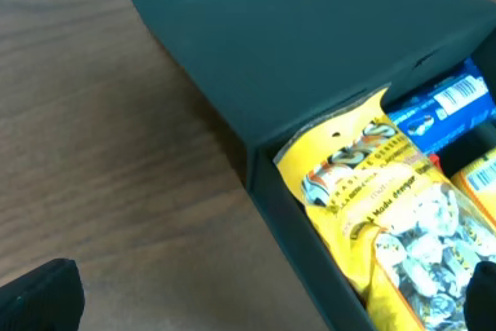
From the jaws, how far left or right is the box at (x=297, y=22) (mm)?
20 mm right.

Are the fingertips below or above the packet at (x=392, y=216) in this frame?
Below.

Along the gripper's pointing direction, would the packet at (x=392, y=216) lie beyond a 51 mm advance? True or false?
True.

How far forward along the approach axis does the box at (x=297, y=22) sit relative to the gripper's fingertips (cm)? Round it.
23 cm.

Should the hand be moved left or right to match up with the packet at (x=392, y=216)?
Right.

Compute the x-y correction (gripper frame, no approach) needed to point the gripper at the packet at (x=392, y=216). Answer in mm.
67 mm right, 68 mm down.

